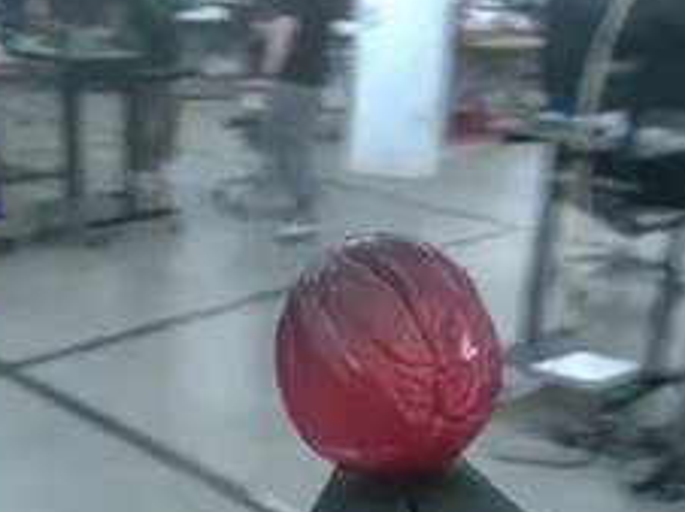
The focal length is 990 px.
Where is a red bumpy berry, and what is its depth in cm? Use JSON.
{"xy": [389, 355], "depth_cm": 9.6}
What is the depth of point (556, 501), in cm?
293.1
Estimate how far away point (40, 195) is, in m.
5.556
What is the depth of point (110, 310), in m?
4.337
